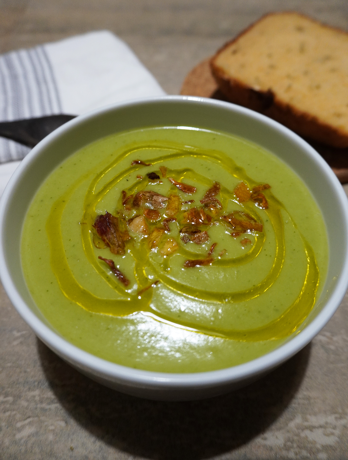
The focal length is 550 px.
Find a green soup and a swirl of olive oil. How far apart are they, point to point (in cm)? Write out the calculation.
Green soup: at (175, 251), depth ≈ 23.5 cm
Swirl of olive oil: at (145, 257), depth ≈ 23.3 cm
Offset in the image plane ≈ 1.3 cm
Depth offset = 23.5 - 23.3 = 0.2 cm
Distance = √(offset in the image plane² + depth offset²) = √(1.3² + 0.2²) = 1.3 cm
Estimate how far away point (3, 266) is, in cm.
21.4
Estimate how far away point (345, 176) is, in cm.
31.4
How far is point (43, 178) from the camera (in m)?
0.261
